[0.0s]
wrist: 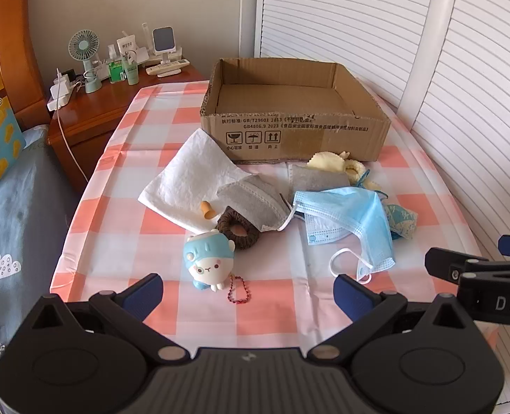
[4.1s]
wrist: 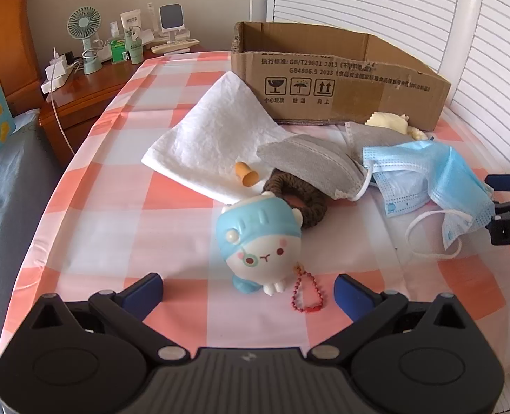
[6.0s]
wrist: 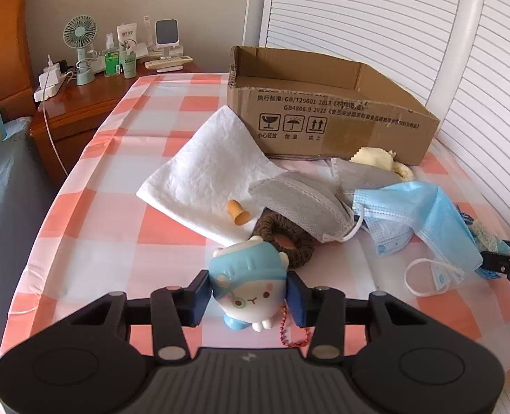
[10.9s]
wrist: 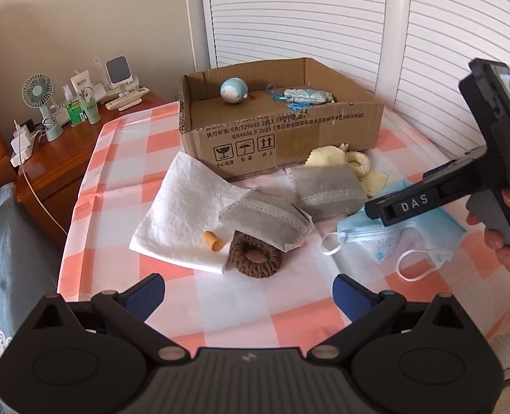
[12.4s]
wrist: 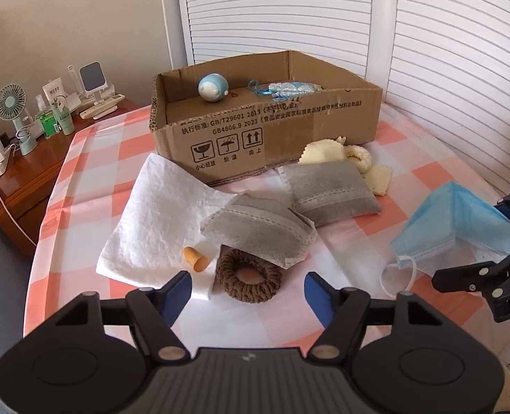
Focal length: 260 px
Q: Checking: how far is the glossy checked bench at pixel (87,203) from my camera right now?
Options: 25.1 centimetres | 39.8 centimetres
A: 25.1 centimetres
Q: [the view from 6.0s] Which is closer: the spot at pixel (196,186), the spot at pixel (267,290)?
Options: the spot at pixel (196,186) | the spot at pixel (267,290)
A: the spot at pixel (267,290)
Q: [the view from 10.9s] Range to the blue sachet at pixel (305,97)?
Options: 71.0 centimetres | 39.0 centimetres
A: 39.0 centimetres
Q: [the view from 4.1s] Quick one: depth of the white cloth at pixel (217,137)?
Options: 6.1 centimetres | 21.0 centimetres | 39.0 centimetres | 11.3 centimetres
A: 21.0 centimetres
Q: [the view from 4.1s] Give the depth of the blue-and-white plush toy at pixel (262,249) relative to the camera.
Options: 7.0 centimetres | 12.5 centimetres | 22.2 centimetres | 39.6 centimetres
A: 12.5 centimetres
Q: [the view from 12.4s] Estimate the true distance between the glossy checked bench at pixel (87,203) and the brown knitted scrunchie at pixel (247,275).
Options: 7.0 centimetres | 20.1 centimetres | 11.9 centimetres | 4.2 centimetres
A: 20.1 centimetres
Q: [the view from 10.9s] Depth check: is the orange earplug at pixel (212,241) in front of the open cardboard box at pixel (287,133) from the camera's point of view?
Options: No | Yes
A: Yes
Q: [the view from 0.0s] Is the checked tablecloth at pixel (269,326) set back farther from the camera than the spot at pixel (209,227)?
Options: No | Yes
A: No
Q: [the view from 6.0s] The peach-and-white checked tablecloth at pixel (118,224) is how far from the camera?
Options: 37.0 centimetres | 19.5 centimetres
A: 19.5 centimetres
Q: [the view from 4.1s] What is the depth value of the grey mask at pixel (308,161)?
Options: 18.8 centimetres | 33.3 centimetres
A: 18.8 centimetres
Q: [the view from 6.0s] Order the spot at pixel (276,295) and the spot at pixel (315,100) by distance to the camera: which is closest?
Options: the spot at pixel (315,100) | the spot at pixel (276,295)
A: the spot at pixel (276,295)
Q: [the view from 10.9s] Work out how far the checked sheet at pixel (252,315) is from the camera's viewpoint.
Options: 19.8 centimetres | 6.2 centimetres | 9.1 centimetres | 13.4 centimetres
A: 19.8 centimetres
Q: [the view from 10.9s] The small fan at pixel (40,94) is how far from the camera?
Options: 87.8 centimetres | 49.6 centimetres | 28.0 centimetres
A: 49.6 centimetres
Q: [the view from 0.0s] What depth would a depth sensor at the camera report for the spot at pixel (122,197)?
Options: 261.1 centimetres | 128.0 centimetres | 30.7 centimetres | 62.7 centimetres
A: 30.7 centimetres
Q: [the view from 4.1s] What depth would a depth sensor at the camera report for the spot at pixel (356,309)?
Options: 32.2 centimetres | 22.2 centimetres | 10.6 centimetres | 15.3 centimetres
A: 10.6 centimetres
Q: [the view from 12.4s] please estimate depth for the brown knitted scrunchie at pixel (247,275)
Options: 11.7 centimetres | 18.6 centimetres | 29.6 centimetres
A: 18.6 centimetres
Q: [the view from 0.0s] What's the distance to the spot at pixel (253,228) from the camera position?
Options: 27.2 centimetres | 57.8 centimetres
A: 27.2 centimetres
